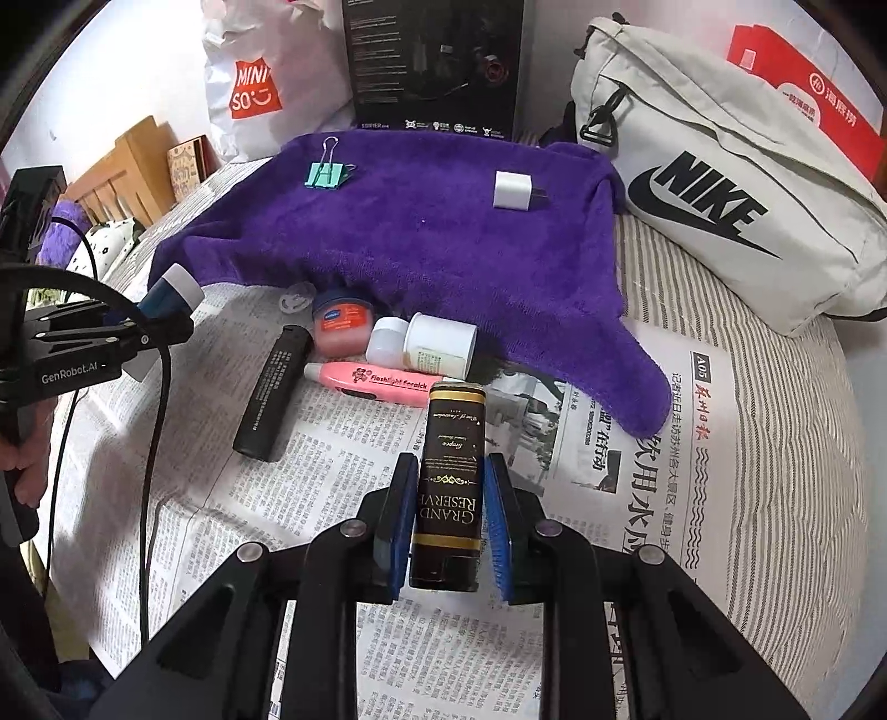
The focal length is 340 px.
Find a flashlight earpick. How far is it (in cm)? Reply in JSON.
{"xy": [383, 382], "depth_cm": 16.5}
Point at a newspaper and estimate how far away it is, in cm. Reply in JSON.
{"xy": [343, 472], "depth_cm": 15.3}
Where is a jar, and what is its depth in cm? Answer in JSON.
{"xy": [340, 319], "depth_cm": 17.5}
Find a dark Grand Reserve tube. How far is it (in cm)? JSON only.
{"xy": [449, 482], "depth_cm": 11.4}
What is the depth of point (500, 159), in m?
0.27
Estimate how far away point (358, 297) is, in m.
0.18
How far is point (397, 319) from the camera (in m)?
0.17
